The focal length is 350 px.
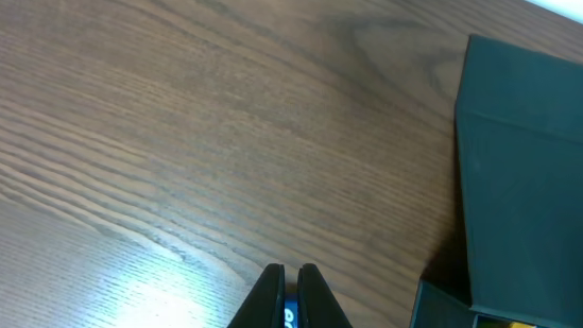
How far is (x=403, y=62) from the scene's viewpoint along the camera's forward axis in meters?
0.333

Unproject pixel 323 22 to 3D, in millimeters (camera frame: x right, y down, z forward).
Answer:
(31, -135, 328)

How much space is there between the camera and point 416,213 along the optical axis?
1.072 ft

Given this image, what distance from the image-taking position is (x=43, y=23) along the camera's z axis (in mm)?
308

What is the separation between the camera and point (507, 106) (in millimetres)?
338

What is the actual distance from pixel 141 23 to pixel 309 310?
1.071ft

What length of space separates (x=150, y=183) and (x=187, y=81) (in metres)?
0.099

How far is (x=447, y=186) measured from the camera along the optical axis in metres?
0.330

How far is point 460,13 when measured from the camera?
1.114 ft

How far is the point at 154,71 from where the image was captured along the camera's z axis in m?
0.314

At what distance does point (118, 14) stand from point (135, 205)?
17.7 cm

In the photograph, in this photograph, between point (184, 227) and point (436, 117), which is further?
point (436, 117)

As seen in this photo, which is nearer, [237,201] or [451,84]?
[237,201]

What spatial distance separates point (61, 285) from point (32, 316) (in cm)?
3.5

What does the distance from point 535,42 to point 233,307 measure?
1.287 ft

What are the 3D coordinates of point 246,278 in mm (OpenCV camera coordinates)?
(-40, 103, 312)

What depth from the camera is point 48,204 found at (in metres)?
0.302

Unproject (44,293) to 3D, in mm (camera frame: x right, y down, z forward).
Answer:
(-216, 113, 298)

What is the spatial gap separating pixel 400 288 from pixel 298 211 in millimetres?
119

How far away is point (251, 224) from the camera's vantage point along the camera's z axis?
314 millimetres
